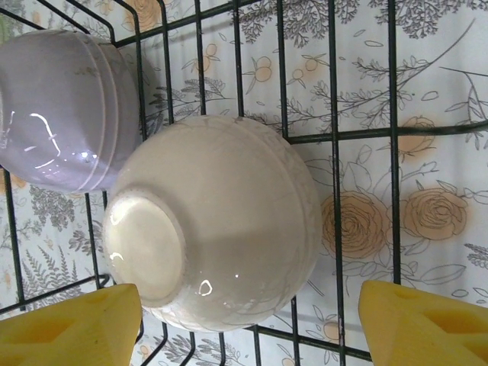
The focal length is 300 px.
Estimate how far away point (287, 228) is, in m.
0.124
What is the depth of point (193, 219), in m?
0.110
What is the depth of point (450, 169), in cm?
14.1
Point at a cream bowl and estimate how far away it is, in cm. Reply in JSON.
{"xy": [212, 219], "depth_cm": 11.2}
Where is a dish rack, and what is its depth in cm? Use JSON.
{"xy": [393, 131], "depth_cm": 14.7}
